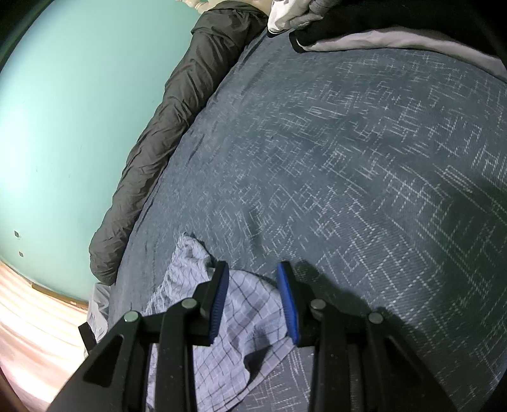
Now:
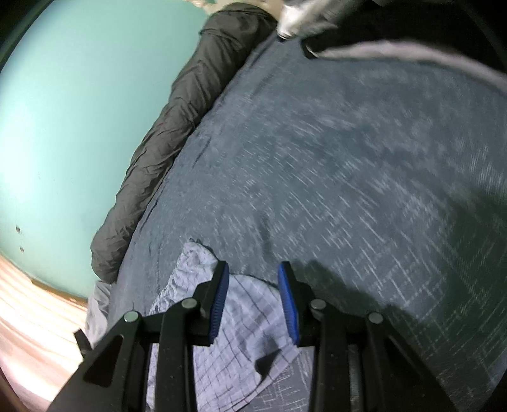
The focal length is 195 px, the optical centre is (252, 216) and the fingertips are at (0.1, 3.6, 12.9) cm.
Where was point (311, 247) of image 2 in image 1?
[299, 239]
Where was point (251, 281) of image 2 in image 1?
[244, 275]
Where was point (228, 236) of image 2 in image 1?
[219, 232]
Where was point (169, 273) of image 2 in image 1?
[165, 270]
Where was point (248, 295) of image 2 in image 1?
[240, 289]
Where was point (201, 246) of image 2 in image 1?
[195, 240]
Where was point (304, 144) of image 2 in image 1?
[292, 136]
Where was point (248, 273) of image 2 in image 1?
[239, 267]
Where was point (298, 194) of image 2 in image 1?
[286, 186]
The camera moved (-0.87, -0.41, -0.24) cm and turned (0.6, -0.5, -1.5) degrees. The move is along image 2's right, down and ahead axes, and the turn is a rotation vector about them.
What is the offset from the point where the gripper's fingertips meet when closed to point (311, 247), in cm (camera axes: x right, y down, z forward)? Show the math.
Match in image 1: (299, 239)
Lens distortion: small
With the camera's turn undone = (299, 239) rotated by (-0.6, 0.5, 1.5) degrees = (300, 242)
Parallax in x = 300 − 311 = -11 px
Pixels from centre = 300 − 252 = 48 px
Depth = (focal length × move right − pixels from centre × move ahead) / parallax = (195 × (-0.87) − 48 × (-0.24)) / (-11) = (-169.65 − (-11.52)) / (-11) = -158.13 / (-11) = 14.4 cm
Right of the camera = (x − centre x) × depth / focal length = (311 − 252) × 14.4 / 195 = 4.4 cm
Down from the camera = (y − centre y) × depth / focal length = (247 − 216) × 14.4 / 195 = 2.3 cm
Offset = (right, down, depth) − fingertips = (4.4, 2.3, 14.4) − (0.1, 3.6, 12.9) = (4.3, -1.3, 1.5) cm
If I closed now, would that point be between the fingertips? no
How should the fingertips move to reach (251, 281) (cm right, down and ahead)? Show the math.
Match in image 1: (244, 275)
Lens distortion: small
With the camera's turn undone = (244, 275) rotated by (-0.6, 0.5, 1.5) degrees = (244, 277)
Parallax in x = 244 − 251 = -7 px, too small to triangulate
Estimated depth ≈ 16.9 cm
Right of the camera ≈ -0.1 cm
Down from the camera ≈ 5.8 cm
Offset = (right, down, depth) − fingertips = (-0.1, 5.8, 16.9) − (0.1, 3.6, 12.9) = (-0.2, 2.2, 4.0) cm
If I closed now, would that point be between the fingertips? no
